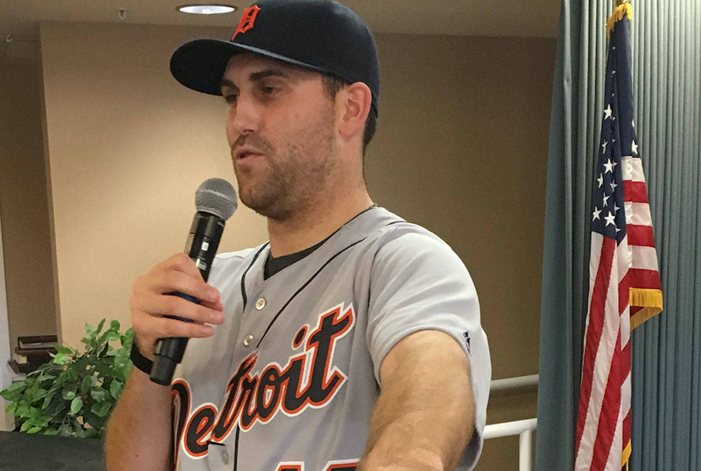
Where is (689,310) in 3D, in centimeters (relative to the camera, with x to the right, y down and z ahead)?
(122, 27, 275)

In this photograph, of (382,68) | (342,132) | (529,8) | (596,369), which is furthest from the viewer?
(382,68)

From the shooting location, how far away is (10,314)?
521cm

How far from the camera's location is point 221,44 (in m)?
1.07

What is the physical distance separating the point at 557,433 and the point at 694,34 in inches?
59.2

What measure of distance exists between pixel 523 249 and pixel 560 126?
7.56ft

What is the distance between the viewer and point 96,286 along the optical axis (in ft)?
12.9

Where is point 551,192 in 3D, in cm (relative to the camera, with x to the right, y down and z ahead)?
(72, -15, 273)

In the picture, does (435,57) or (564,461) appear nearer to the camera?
(564,461)

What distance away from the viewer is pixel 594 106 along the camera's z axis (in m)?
2.71

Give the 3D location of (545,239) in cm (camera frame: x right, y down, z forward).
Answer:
(71, 1, 278)

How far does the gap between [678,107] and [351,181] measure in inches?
79.2

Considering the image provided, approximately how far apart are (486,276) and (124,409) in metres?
3.88

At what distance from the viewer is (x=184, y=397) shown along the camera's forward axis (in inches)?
42.3

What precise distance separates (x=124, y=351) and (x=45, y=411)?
377 mm

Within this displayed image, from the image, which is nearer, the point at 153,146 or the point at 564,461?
the point at 564,461

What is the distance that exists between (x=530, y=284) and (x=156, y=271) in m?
4.22

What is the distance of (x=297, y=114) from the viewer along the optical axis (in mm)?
1048

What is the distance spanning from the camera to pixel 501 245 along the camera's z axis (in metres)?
4.90

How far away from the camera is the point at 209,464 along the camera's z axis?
3.12 ft

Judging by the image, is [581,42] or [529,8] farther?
[529,8]

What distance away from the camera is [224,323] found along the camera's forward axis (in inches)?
43.6

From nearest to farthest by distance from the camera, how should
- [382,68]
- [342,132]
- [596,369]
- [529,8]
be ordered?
[342,132] → [596,369] → [529,8] → [382,68]
